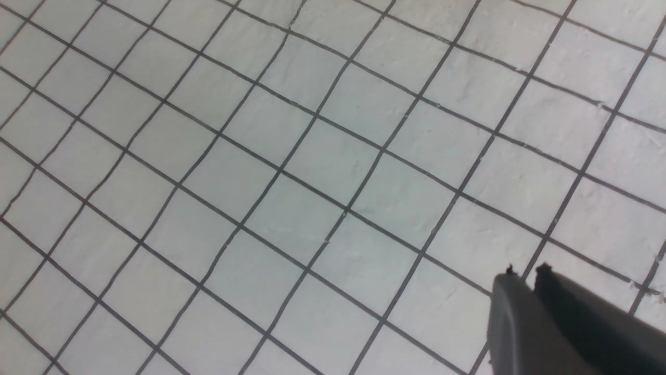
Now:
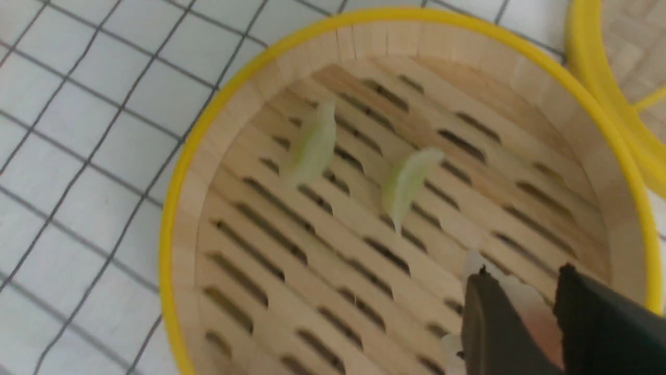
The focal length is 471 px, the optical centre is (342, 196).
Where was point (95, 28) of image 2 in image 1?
out of view
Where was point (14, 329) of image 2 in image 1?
out of view
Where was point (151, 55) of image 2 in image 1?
out of view
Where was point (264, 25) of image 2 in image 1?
out of view
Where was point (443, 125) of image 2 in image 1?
out of view
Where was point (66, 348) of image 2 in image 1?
out of view
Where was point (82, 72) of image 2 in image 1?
out of view
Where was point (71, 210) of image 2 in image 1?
out of view
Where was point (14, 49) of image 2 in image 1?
out of view
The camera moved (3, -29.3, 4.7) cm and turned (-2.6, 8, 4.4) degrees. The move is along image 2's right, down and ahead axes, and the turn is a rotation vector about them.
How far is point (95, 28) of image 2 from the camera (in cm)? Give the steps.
In image 1: out of view, so can't triangulate
Depth ≈ 32.2 cm
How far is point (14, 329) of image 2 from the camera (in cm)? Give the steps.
In image 1: out of view, so can't triangulate
Depth ≈ 27.8 cm
